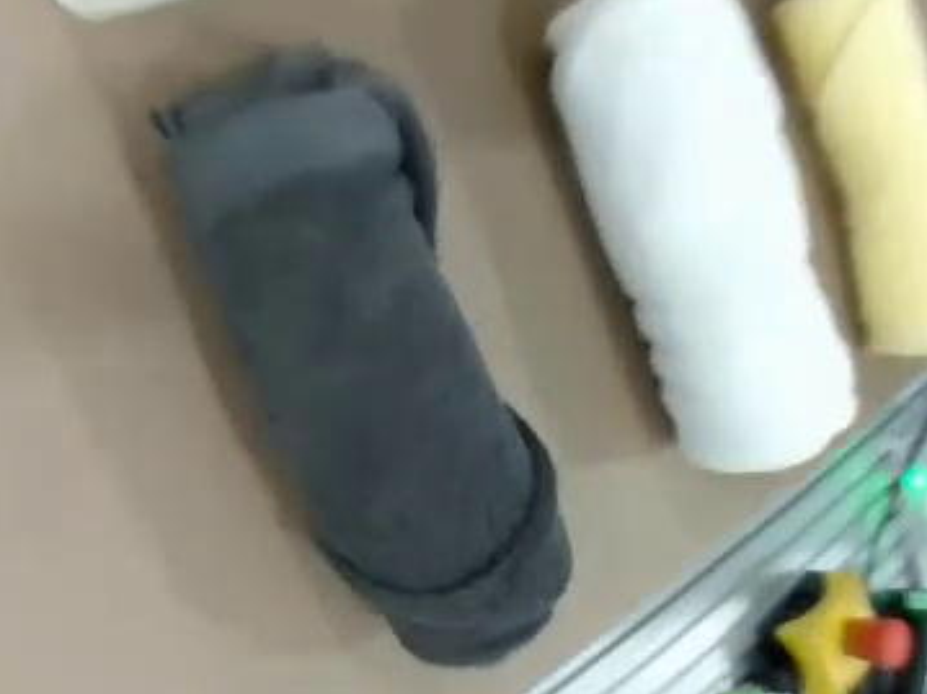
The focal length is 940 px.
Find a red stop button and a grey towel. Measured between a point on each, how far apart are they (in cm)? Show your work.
Red stop button: pixel (858, 643), depth ≈ 65.7 cm
Grey towel: pixel (370, 437), depth ≈ 27.2 cm
Offset in the image plane ≈ 37.5 cm
Depth offset = 65.7 - 27.2 = 38.5 cm
Straight-line distance = sqrt(offset in the image plane^2 + depth offset^2) = sqrt(37.5^2 + 38.5^2) = 53.7 cm
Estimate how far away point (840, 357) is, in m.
0.375
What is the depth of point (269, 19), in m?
0.307
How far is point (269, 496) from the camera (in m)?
0.323
